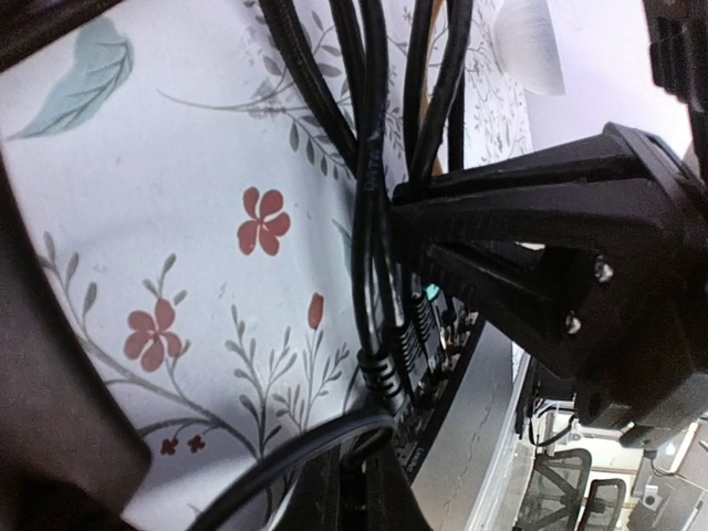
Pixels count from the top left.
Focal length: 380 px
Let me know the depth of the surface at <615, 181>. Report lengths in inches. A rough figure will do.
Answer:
3 in or so.
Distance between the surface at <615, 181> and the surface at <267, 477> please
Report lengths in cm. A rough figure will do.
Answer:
The distance is about 12 cm.
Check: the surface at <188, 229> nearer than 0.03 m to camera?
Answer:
no
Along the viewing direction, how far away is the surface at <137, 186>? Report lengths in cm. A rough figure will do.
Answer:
Its depth is about 6 cm.
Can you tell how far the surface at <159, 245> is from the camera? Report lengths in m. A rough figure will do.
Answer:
The camera is 0.06 m from the surface at <159, 245>.
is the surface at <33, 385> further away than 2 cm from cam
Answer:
yes
